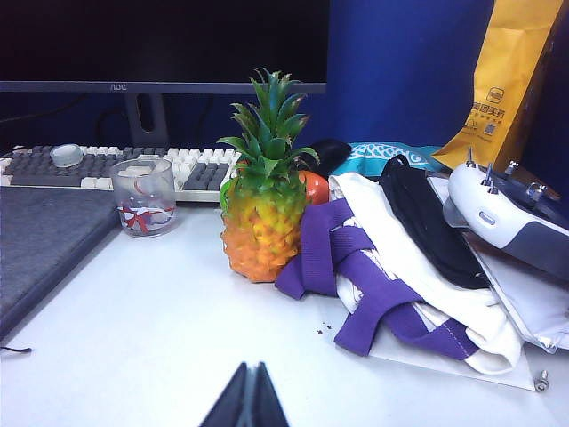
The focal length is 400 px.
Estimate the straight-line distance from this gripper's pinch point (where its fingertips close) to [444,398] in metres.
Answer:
0.282

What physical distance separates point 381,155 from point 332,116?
0.140 metres

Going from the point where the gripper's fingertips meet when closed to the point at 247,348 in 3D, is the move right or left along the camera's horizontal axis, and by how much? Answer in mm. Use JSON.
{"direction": "left", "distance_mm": 29}

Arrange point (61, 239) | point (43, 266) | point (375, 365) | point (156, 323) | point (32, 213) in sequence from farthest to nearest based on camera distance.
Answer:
point (32, 213)
point (61, 239)
point (43, 266)
point (156, 323)
point (375, 365)

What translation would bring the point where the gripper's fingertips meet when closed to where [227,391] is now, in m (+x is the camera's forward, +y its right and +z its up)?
(0.228, -0.041, -0.106)

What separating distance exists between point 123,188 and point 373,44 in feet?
1.513

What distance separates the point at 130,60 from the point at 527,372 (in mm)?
605

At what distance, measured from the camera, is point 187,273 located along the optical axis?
47.4 centimetres

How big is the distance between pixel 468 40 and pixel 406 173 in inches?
12.01

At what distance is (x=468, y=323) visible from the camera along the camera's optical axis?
1.094 feet

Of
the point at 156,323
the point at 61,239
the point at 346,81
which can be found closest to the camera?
the point at 156,323

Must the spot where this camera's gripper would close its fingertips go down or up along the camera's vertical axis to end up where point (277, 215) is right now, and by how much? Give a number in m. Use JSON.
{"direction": "up", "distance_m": 0.034}

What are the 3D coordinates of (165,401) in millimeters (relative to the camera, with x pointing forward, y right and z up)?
(317, -97, -148)

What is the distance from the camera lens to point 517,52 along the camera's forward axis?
21.08 inches

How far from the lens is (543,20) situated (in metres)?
0.509

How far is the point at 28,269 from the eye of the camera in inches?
17.27

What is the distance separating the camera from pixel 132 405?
31.4cm

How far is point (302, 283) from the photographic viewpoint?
1.377ft

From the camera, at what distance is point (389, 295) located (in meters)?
0.359

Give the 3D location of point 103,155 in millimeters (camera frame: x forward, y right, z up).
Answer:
(699, -320, 98)

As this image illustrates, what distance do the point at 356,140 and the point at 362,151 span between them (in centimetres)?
10.6

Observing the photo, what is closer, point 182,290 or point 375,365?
point 375,365

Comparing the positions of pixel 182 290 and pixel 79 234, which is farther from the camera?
pixel 79 234

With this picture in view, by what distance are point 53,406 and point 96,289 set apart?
0.500 ft

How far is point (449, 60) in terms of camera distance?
0.687 m

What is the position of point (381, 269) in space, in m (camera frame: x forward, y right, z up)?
(0.394, 0.090, -0.055)

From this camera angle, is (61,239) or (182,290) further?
(61,239)
